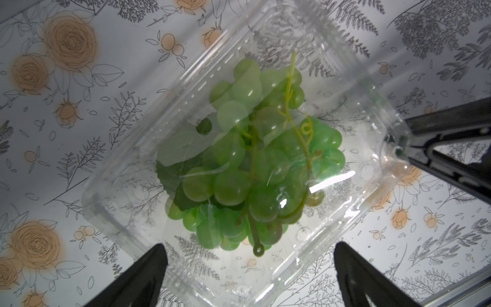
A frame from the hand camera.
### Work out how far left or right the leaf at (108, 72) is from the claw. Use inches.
4.7 inches left

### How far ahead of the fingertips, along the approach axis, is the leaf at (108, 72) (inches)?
3.8 inches

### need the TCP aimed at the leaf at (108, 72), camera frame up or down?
Up

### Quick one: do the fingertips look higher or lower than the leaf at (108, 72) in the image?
Lower

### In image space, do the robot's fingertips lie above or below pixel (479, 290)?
Above

